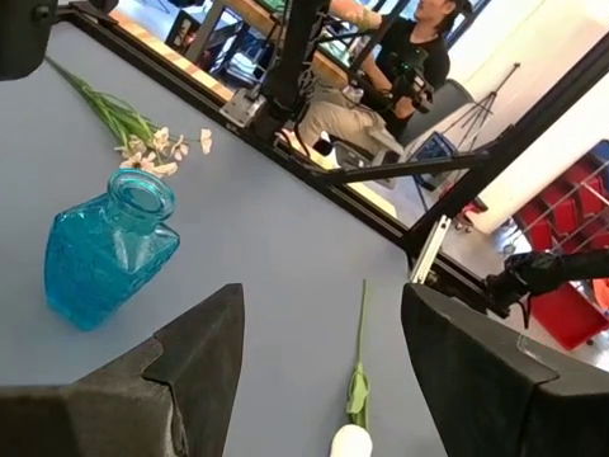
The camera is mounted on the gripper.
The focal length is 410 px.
Say the depth of the point at x=19, y=221.
a) 6.3 inches
b) 2.9 inches
c) 1.4 inches
d) 13.6 inches
d)
Compare the point at x=220, y=71 with the point at x=0, y=286: which one is closer to the camera?
a) the point at x=220, y=71
b) the point at x=0, y=286
b)
Could you check which is nearer to the camera, the point at x=453, y=99 or the point at x=589, y=193?
a) the point at x=453, y=99
b) the point at x=589, y=193
a)
